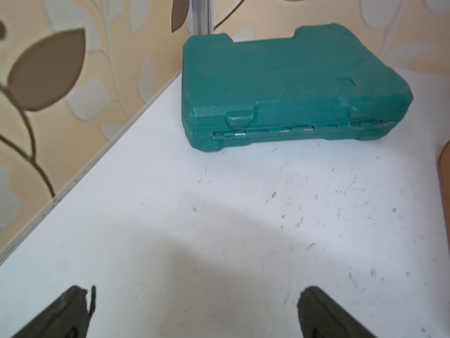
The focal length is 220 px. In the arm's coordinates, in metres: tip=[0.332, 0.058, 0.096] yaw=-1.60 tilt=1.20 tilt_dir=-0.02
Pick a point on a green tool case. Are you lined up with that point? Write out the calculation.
Green tool case: pixel (290, 86)
Spot straight below the gripper: (199, 332)
Error right in the picture ~ 0.105 m
Error up in the picture ~ 0.199 m
Picture right, in the arm's axes = (cos(yaw), sin(yaw)) = (cos(-1.60), sin(-1.60)) = (-0.029, -1.000)
Picture up, in the arm's axes = (-sin(yaw), cos(yaw)) = (1.000, -0.029)
Move = error right * picture right + error up * picture up = 0.105 * (-0.029, -1.000) + 0.199 * (1.000, -0.029) = (0.196, -0.111) m
Target = tip + move = (0.332, 0.058) + (0.196, -0.111) = (0.528, -0.053) m
Length of the move = sqrt(0.196**2 + (-0.111)**2) = 0.225 m
Lined up (within 0.02 m)? 0.225 >= 0.02, so no
